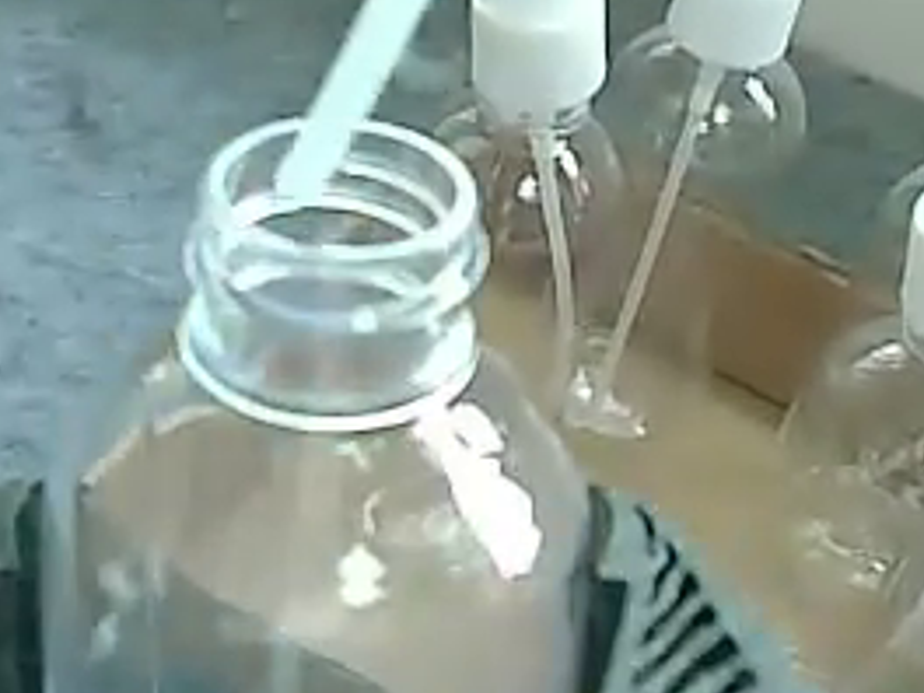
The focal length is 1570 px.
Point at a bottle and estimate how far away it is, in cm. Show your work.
Pixel: (316, 530)
Opposite edges: (43, 598), (582, 598)
Size in the image = 582 - 43 = 539 px
Real size ≈ 4.0 cm
Distance from the camera = focal length * real size / size in the image = 1570 * 4.0 / 539 = 11.7 cm
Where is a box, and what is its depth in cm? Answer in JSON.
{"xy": [708, 470], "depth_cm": 35.1}
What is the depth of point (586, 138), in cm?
27.5
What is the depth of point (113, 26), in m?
0.463
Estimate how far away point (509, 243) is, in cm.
28.4
